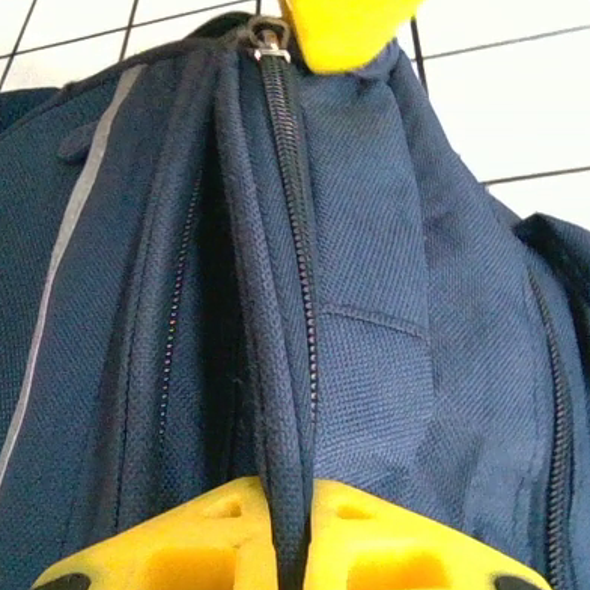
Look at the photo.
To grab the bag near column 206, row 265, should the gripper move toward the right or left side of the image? left
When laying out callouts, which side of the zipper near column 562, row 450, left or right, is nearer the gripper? left
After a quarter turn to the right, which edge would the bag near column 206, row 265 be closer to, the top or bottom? top
